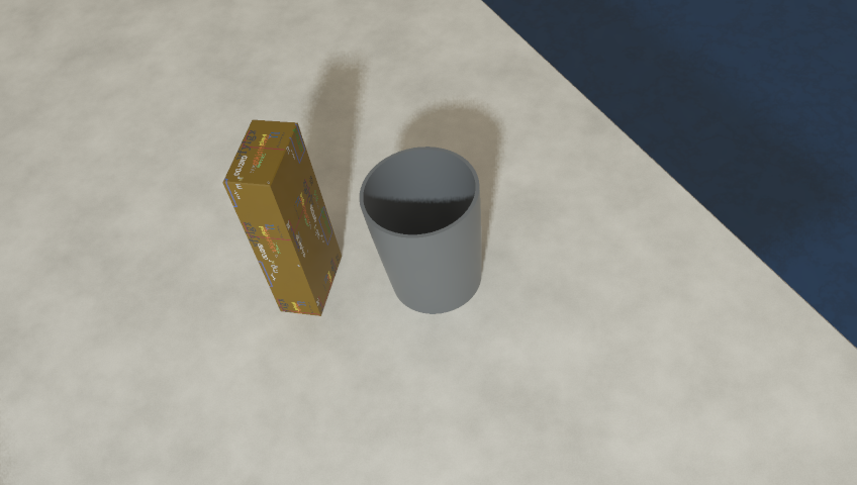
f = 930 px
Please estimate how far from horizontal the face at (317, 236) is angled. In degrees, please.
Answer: About 90°.
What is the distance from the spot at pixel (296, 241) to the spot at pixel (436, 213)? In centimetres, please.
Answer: About 13 centimetres.
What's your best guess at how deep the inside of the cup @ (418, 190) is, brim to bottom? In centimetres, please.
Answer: About 10 centimetres.
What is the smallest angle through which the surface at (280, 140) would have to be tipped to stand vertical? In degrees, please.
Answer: About 90°.
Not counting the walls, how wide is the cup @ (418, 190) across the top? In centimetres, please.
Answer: About 8 centimetres.
